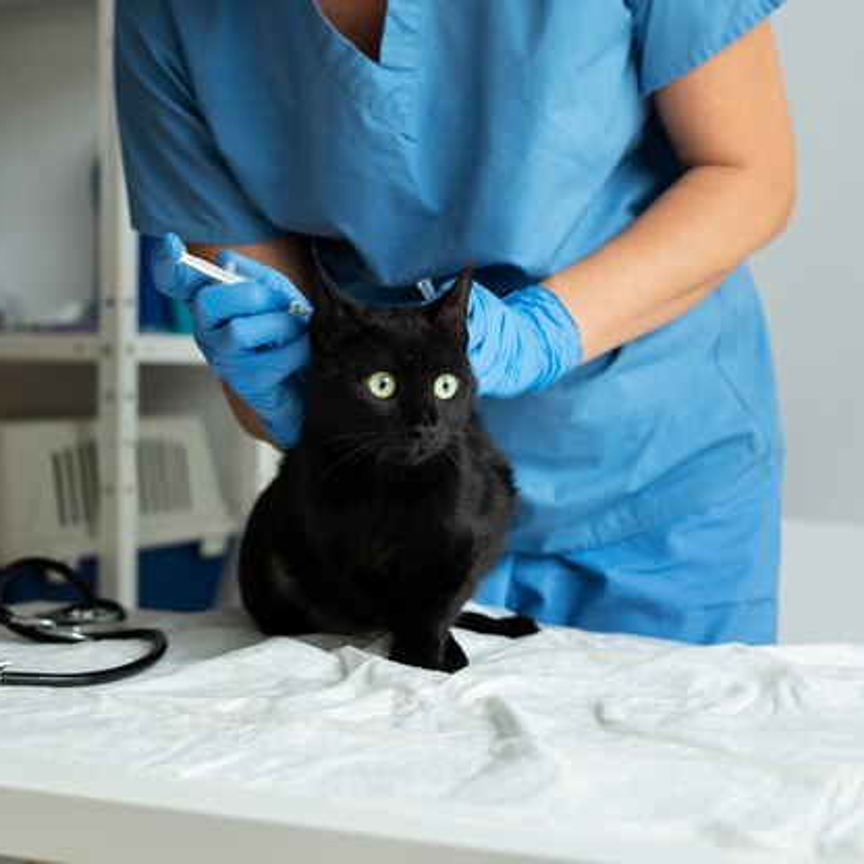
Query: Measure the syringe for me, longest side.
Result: 0.10m
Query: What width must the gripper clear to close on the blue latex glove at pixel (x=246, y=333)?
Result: 0.08m
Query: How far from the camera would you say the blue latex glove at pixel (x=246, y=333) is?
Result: 1.57m
